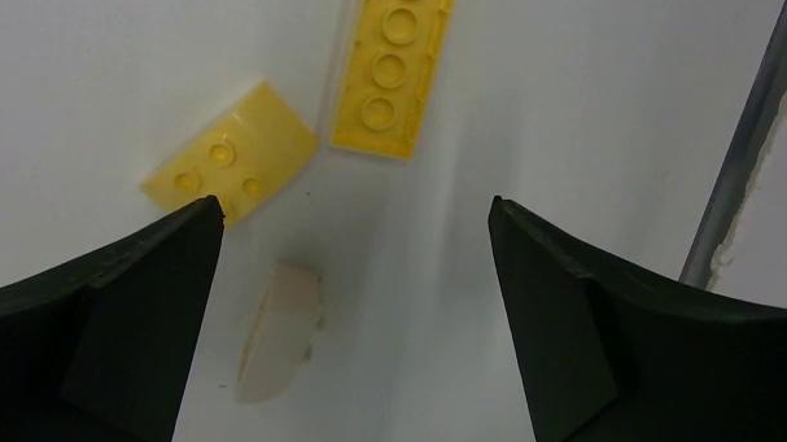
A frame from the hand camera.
**Are the gripper fingertips closer than 30 mm to the long yellow plastic plate at (405, 13)? Yes or no?**
No

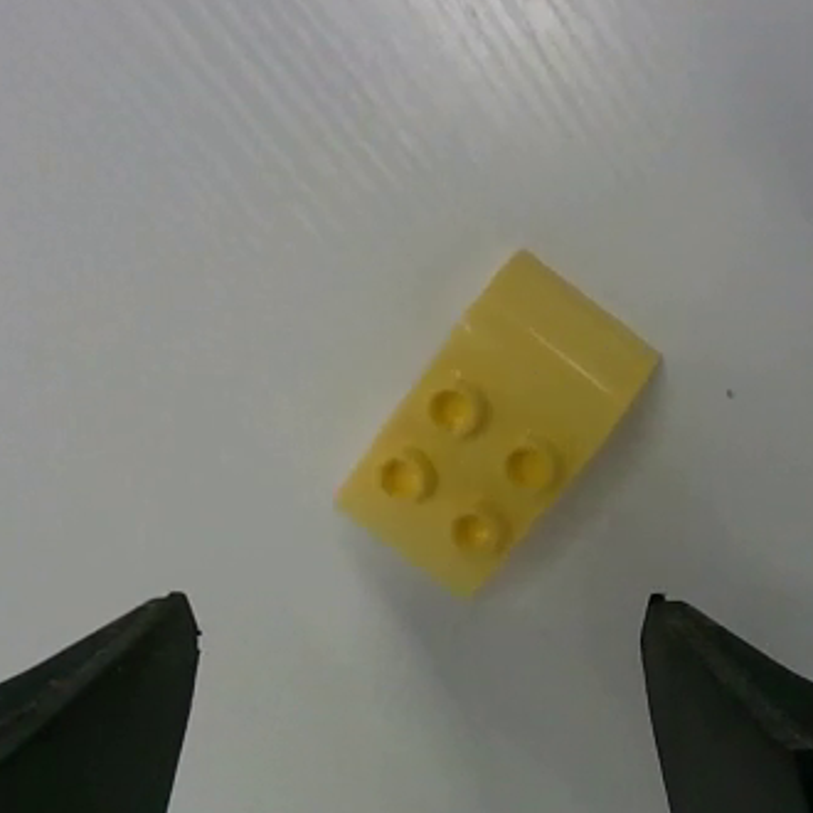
**Are the gripper fingertips closer than 60 mm to the yellow lego at (501, 461)? Yes or no?**
Yes

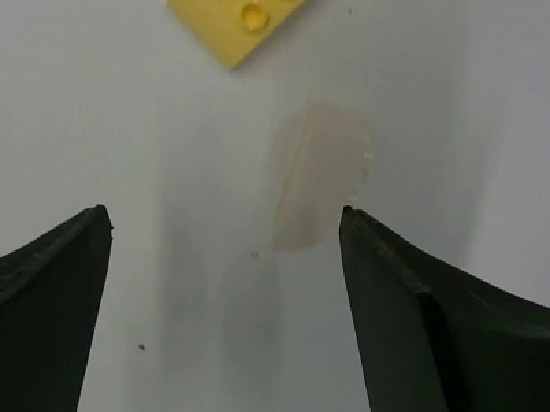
**Are the gripper fingertips closer than 40 mm to the pale cream plastic brick at (318, 175)? Yes or no?**
No

